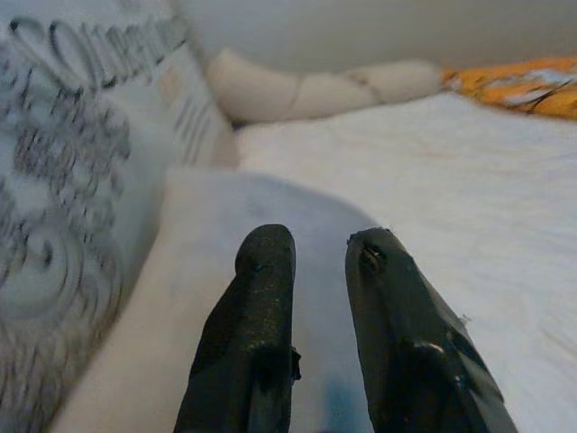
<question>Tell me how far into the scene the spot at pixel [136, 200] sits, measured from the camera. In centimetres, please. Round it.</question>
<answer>29</answer>
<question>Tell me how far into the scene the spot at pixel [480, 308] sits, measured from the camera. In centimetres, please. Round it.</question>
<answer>38</answer>
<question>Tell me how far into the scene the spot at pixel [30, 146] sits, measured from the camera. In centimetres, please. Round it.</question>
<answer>20</answer>
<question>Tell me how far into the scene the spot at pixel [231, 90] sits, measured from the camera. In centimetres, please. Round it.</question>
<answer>93</answer>
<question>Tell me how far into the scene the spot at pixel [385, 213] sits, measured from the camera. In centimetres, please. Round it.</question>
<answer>56</answer>
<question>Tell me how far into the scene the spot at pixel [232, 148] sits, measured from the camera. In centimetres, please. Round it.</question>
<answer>81</answer>
